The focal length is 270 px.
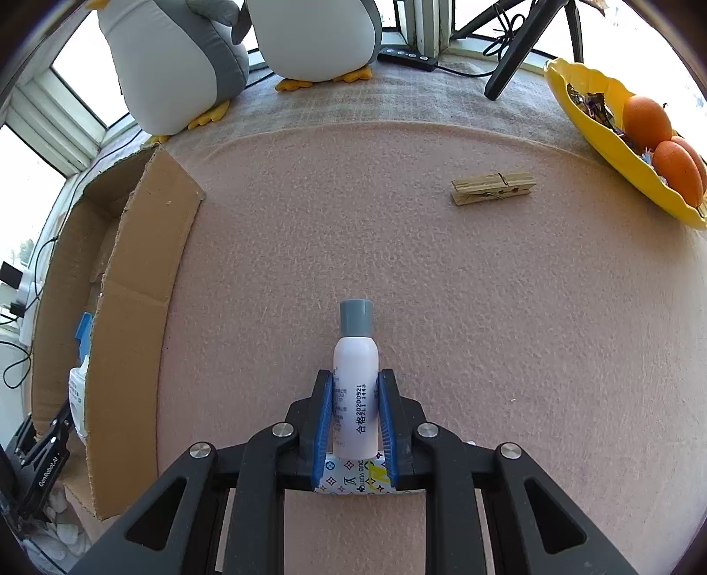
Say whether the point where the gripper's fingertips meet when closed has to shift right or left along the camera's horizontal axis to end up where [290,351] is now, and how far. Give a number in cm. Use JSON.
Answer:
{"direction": "left", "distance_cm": 3.5}

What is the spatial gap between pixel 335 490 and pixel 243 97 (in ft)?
1.255

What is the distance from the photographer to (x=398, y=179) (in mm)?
160

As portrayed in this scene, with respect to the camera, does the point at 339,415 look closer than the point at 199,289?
Yes

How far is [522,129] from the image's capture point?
0.533 ft

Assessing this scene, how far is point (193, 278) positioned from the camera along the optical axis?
0.165 meters

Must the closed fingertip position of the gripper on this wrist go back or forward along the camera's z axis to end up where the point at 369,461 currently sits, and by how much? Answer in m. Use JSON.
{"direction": "back", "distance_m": 0.020}

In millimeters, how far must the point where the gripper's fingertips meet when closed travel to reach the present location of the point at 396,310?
41

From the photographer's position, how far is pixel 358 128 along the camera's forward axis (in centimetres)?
17.9

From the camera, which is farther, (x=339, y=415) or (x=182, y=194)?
(x=182, y=194)

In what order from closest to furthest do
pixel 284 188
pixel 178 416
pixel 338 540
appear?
pixel 338 540 < pixel 178 416 < pixel 284 188

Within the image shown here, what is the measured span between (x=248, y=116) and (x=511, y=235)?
268mm

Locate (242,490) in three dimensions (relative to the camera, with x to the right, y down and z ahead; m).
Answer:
(-0.028, 0.045, 0.052)

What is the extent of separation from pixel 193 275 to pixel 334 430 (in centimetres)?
13.9

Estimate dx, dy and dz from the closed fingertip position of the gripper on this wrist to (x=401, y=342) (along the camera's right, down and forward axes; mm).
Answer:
(22, -19, 4)

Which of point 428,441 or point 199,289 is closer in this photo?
point 428,441

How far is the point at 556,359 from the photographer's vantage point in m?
0.116

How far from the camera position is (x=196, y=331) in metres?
0.154

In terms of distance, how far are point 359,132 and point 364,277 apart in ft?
0.397

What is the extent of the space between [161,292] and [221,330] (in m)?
0.056

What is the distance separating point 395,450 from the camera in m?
0.073

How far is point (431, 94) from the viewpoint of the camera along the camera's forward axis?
18.4 centimetres

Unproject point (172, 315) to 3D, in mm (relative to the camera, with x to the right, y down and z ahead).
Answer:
(-128, 6, 160)

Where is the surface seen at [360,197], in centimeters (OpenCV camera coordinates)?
(0.4, -6.8, 16.0)

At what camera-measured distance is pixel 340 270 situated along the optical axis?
14.8 centimetres

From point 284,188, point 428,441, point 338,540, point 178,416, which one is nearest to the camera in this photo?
point 428,441

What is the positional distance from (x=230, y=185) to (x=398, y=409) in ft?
0.648
